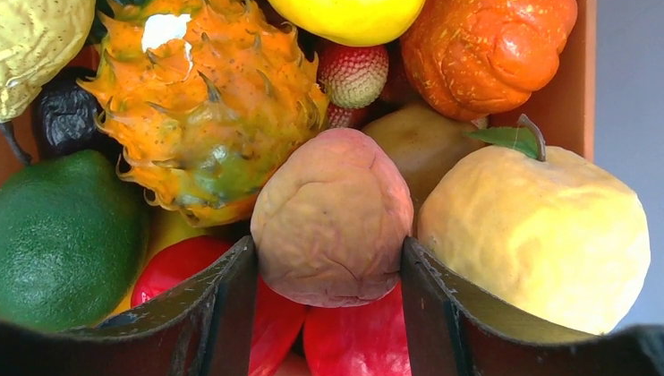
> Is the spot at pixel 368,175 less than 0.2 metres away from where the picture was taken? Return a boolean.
True
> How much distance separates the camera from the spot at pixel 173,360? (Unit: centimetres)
Roughly 6.4 centimetres.
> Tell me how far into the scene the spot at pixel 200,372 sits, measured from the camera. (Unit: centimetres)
Roughly 7.6 centimetres.
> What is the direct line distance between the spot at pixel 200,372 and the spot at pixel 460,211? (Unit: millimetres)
Roughly 91 millimetres.
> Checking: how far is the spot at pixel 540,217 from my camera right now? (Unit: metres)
Roughly 0.114 metres.
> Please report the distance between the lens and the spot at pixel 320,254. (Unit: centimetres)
Roughly 12.4 centimetres.
